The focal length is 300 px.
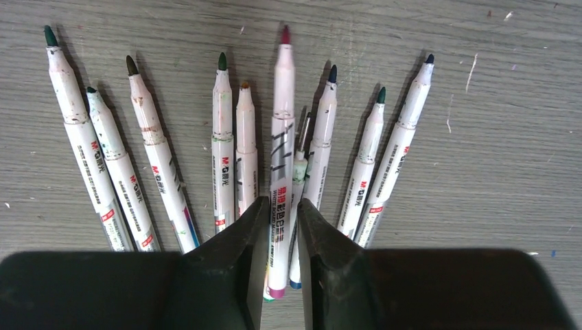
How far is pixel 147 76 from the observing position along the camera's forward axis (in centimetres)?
12.3

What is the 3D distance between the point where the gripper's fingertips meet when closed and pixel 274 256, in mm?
32

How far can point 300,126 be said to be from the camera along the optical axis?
14.1cm

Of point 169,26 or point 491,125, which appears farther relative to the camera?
point 491,125

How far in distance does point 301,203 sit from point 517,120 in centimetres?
12.2

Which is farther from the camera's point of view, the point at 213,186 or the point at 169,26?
the point at 213,186

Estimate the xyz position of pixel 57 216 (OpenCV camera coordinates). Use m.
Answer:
(-0.120, 0.025, 0.153)

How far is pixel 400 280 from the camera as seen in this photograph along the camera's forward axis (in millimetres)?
33

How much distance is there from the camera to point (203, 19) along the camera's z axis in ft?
0.377

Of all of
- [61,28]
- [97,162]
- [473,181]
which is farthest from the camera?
[473,181]

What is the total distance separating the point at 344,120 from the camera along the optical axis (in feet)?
0.466

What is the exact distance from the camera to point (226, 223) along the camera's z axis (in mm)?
155

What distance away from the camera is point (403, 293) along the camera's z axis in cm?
3.2

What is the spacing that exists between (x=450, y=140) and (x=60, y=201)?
0.203 m

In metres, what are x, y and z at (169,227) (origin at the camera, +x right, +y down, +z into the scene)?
(-0.065, 0.033, 0.165)

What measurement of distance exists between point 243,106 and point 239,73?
1.4 cm

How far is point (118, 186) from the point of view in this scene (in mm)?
138

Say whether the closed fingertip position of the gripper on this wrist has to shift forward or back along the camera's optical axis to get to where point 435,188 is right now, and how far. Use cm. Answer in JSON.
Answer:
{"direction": "forward", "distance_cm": 2.0}

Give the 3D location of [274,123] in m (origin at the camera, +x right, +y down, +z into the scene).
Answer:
(-0.005, -0.019, 0.124)

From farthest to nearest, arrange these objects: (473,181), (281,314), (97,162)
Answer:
(281,314)
(473,181)
(97,162)

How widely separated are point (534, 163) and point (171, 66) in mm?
198

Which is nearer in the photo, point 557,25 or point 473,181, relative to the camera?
point 557,25

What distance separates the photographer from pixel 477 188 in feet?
0.565

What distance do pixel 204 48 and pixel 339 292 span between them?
108 mm

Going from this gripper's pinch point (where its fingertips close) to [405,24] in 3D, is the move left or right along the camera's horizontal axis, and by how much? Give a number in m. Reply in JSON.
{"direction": "right", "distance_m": 0.053}

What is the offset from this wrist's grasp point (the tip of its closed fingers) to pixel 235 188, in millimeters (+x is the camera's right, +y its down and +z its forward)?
(-23, -8, 1)

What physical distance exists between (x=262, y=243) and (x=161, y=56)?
86 millimetres
